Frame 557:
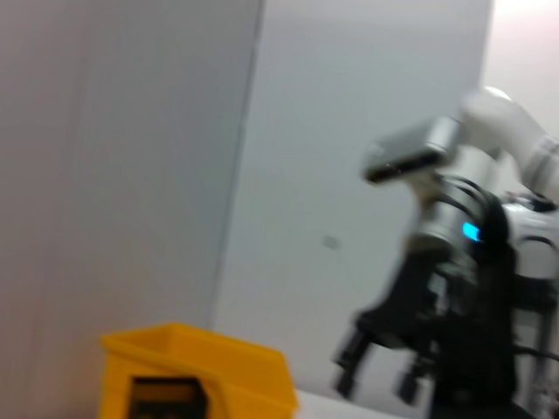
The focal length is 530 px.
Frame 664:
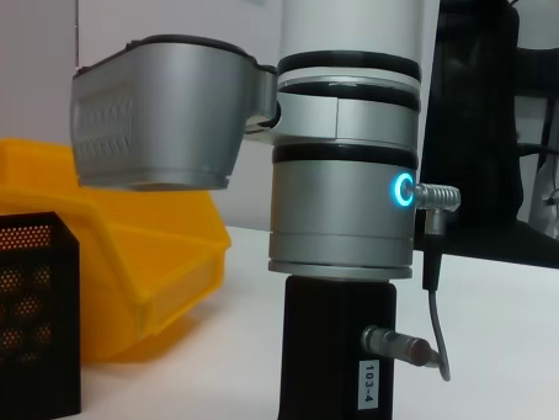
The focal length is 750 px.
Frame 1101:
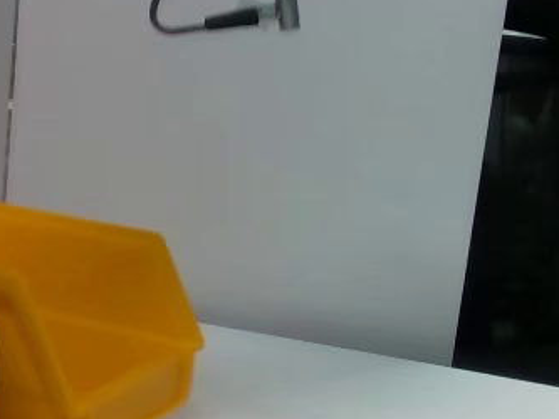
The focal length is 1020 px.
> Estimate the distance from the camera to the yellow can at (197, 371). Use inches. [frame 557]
23 inches
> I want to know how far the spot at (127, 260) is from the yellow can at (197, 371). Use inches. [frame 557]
9 inches
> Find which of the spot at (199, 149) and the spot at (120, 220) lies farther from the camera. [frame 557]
The spot at (199, 149)
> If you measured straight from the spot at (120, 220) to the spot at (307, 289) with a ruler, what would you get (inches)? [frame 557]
15 inches
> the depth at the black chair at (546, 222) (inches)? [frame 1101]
78 inches
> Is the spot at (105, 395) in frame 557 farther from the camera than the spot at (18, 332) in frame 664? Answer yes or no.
Yes
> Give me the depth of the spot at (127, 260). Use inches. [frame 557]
29 inches
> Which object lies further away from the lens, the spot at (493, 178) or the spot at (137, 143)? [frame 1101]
The spot at (493, 178)
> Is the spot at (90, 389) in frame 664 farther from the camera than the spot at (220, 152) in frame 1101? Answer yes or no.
No
